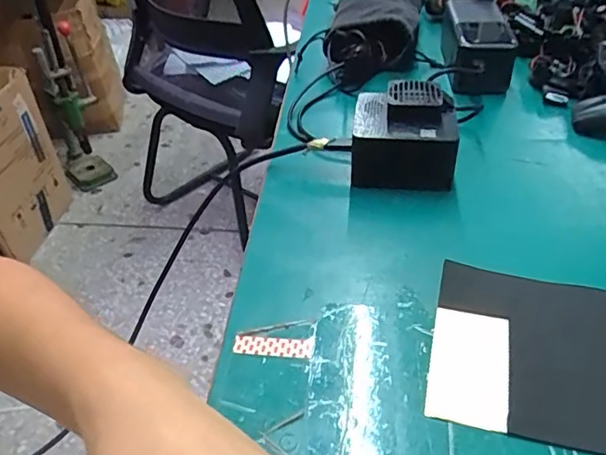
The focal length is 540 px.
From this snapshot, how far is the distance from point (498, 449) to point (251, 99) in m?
0.959

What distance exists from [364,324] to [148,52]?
3.624 feet

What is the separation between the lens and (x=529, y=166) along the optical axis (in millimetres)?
434

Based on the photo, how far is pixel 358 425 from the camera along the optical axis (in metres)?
0.271

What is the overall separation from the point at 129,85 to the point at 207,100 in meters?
0.278

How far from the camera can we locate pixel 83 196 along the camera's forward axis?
158.2 centimetres

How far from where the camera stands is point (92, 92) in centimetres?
155.7

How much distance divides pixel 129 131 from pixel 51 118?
0.297 m

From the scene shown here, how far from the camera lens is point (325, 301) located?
1.093ft

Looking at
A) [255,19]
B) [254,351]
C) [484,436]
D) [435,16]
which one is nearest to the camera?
[484,436]

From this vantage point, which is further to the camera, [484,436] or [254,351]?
[254,351]

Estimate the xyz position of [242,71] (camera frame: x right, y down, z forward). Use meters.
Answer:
(-0.123, -0.316, 1.102)

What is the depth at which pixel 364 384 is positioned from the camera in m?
0.288

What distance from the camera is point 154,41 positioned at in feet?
3.964

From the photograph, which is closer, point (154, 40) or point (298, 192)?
point (298, 192)

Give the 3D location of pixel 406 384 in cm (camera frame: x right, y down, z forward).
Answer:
(5.4, 8.3, 28.5)

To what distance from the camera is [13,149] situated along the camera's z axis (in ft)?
4.141

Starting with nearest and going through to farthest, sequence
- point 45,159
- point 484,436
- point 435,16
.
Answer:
point 484,436, point 435,16, point 45,159

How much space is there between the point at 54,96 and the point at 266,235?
1360 millimetres

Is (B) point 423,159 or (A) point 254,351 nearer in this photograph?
(A) point 254,351

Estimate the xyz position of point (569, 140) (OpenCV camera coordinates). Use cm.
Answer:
(22.8, -7.4, 46.4)

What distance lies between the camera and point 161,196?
1.570m

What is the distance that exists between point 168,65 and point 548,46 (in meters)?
0.892
